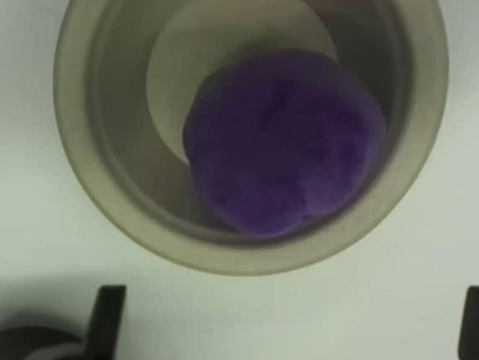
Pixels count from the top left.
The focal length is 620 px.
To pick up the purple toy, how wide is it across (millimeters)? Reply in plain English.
The purple toy is roughly 69 mm across.
